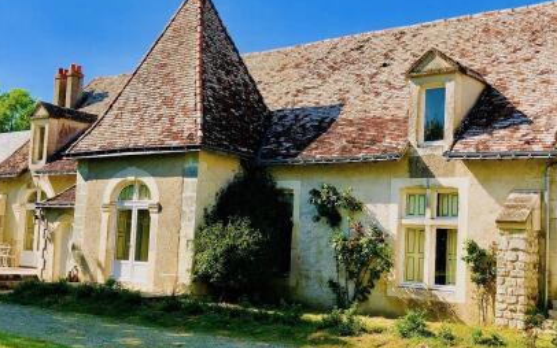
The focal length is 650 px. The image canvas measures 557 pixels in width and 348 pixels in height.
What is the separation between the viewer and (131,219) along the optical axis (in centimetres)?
1594

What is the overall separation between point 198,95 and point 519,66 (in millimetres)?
7568

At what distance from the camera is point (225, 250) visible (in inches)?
549

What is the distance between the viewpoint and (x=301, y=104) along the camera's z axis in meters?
17.8

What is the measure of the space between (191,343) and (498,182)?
7046 millimetres

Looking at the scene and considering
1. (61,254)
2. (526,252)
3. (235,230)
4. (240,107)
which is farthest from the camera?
(61,254)

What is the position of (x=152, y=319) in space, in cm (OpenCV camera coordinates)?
(-246, 286, 1247)

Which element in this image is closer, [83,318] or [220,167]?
[83,318]

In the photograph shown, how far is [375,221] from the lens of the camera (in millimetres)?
14454

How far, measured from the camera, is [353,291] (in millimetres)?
14391

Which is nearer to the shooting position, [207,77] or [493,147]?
[493,147]

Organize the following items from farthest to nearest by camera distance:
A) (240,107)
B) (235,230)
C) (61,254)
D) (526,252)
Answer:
(61,254)
(240,107)
(235,230)
(526,252)

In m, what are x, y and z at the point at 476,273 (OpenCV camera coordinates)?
(3.93, 1.98, 12.95)

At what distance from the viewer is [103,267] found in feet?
52.1

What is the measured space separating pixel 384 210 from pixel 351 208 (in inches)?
29.1

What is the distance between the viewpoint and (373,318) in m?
13.6

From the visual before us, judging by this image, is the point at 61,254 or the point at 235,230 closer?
the point at 235,230

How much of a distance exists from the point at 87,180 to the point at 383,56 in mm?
8768

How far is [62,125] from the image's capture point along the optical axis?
23.2 metres

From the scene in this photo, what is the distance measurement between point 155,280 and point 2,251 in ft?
38.2

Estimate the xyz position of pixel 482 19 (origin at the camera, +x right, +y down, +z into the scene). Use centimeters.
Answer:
(550, -417, 1786)

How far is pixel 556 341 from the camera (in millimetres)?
9791

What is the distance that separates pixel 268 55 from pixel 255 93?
3.87 meters
